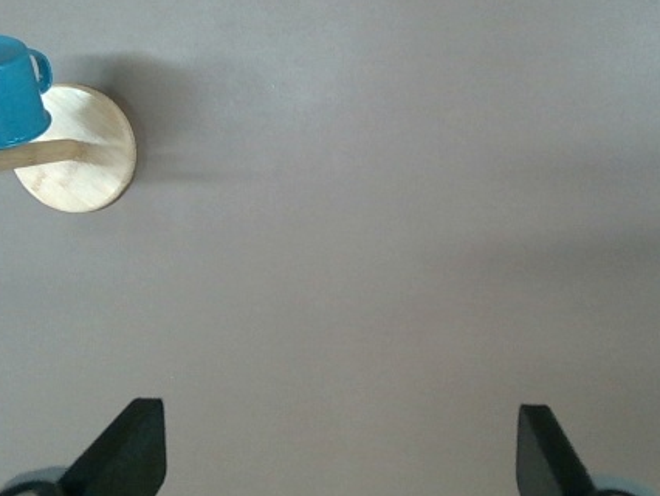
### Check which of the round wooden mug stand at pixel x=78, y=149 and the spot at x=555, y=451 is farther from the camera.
round wooden mug stand at pixel x=78, y=149

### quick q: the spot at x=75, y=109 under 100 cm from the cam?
yes

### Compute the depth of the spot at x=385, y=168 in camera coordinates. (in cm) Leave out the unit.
60.1

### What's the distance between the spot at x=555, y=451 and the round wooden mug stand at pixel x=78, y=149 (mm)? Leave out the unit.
597

